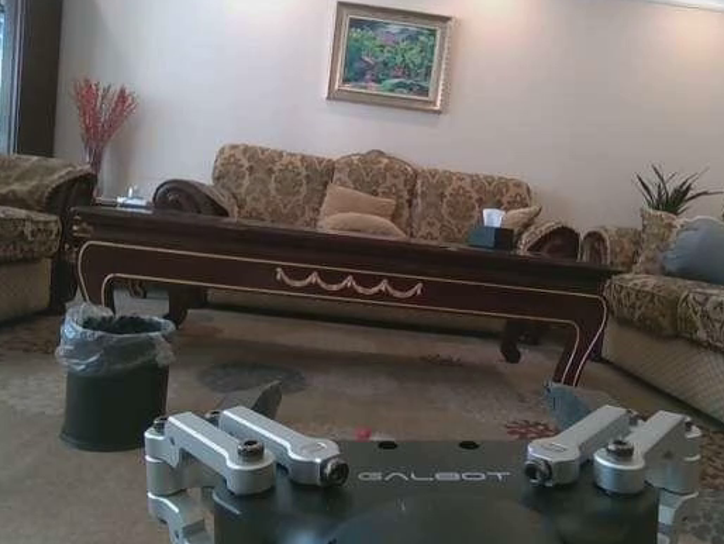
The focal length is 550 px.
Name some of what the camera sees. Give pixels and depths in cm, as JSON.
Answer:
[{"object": "bin", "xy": [117, 381], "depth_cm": 122.1}, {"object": "table", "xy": [340, 264], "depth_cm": 172.8}]

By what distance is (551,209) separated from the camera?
381.5 centimetres

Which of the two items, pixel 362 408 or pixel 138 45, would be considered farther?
pixel 138 45

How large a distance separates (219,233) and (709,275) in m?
1.916

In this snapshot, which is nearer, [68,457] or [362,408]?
[68,457]

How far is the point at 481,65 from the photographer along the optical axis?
3.759 metres

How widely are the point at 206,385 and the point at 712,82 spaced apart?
3982 millimetres

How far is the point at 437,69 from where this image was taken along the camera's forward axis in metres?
3.751

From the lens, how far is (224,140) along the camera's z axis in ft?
12.495

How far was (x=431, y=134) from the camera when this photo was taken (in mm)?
3799

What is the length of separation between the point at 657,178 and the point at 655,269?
1716mm

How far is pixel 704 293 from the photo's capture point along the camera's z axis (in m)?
1.815

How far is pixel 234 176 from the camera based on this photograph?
138.21 inches

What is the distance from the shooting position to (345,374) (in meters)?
2.039

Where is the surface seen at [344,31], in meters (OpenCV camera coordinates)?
(-0.118, -1.637, 3.732)

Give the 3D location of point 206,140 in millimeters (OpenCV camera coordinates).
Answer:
(-1062, -904, 3809)

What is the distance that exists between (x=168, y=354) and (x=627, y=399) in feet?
5.393

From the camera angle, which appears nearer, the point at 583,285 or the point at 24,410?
the point at 24,410
